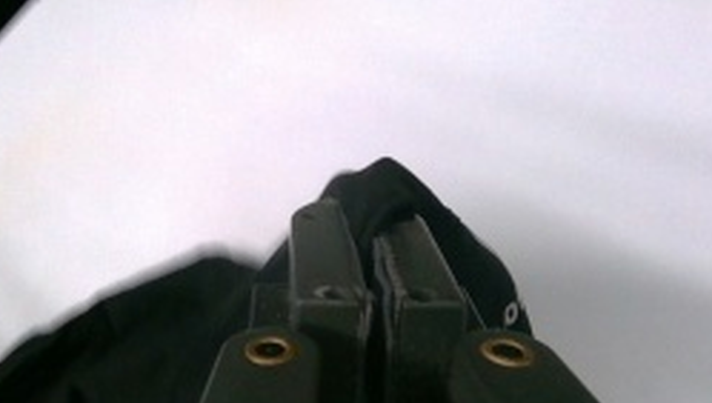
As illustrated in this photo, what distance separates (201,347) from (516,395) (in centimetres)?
22.6

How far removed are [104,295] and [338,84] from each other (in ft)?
0.523

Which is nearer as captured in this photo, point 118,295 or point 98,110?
point 118,295

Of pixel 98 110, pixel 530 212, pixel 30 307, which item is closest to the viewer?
pixel 530 212

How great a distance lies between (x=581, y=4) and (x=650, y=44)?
0.039 metres

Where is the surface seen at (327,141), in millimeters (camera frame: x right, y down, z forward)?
(-15, -30, 310)

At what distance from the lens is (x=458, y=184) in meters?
0.277

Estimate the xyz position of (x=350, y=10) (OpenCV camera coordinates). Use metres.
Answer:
(-0.004, -0.108, 0.353)

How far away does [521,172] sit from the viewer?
10.63 inches

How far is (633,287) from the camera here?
234 millimetres

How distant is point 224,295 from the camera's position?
280 mm

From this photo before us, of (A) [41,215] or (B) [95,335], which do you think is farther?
(A) [41,215]

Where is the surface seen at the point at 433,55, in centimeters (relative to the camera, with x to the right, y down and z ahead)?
(3.8, -7.3, 31.7)

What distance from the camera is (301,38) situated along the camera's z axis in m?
0.354

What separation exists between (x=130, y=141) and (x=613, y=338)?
27.4 cm

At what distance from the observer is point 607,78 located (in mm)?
280

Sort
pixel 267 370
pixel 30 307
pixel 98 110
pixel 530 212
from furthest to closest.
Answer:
pixel 98 110 > pixel 30 307 > pixel 530 212 > pixel 267 370

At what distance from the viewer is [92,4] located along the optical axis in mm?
451

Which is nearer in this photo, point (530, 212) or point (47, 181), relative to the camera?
point (530, 212)

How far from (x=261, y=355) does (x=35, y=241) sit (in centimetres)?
32.8

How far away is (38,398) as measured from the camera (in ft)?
0.895

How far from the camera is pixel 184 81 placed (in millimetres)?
370

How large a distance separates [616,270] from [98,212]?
0.860ft
